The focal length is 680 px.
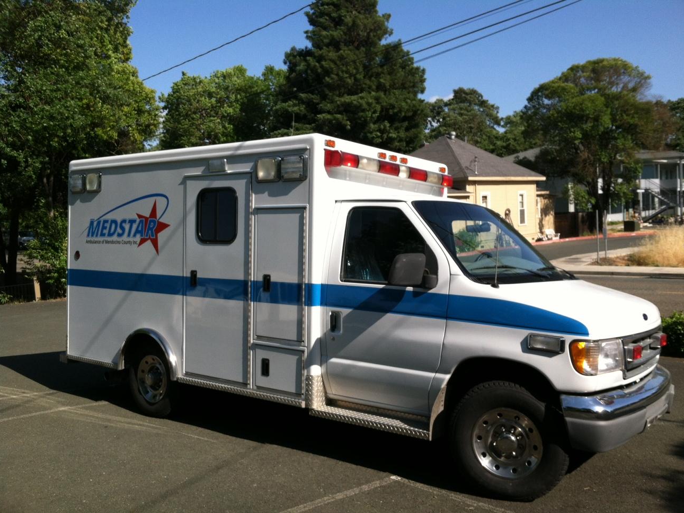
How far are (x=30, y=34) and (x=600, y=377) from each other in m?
18.9

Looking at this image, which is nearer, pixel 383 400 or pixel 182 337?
pixel 383 400

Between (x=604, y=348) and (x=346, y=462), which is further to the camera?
(x=346, y=462)

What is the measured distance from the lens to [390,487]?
5144 millimetres

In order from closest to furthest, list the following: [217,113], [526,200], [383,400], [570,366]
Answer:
[570,366], [383,400], [526,200], [217,113]

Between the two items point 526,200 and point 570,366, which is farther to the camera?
point 526,200

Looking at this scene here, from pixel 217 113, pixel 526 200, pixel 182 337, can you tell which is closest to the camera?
pixel 182 337

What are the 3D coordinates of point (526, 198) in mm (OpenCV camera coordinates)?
(10618, -3302, 39152)

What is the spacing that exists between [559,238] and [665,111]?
33.7 feet

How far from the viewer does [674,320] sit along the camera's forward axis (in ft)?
30.1

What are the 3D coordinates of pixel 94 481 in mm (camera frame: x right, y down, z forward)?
(-1936, 1760, 5337)

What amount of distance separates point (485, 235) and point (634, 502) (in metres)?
2.25

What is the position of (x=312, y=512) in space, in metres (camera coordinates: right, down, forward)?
(-0.20, 1.75, 4.65)

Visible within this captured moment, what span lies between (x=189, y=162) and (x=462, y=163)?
30.2 m

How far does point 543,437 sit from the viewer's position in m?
4.65

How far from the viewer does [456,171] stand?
34.7 meters

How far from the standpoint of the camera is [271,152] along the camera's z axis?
6.05m

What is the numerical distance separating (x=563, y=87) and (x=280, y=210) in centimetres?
4084

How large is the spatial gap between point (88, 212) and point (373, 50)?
35.0 meters

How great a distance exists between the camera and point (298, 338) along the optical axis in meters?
5.78

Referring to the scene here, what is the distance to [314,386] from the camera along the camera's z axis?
224 inches

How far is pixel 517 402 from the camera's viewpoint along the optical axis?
4691mm

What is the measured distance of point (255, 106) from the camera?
1992 inches
